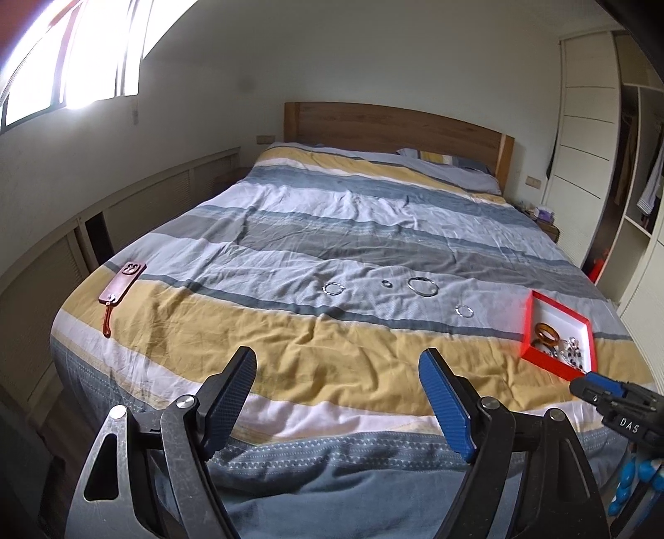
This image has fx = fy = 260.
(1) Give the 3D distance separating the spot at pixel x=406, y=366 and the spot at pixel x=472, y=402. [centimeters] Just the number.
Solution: 30.6
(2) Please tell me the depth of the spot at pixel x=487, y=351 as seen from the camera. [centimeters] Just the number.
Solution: 40.3
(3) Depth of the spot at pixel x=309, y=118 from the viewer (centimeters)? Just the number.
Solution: 171.3
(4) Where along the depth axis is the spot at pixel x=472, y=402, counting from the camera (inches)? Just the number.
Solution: 2.9
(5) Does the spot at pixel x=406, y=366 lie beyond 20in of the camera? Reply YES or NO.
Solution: NO
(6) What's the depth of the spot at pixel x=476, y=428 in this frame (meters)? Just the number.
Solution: 0.064
